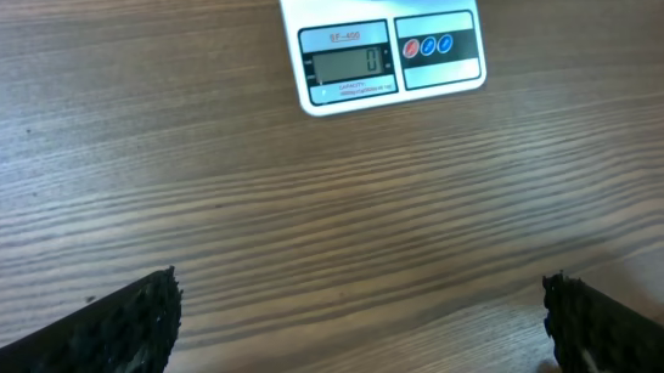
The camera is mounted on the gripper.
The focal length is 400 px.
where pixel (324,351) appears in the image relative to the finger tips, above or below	Below
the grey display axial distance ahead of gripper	0.22 m
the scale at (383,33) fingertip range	0.23 m
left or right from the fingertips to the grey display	Left
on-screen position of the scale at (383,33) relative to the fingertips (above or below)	Above
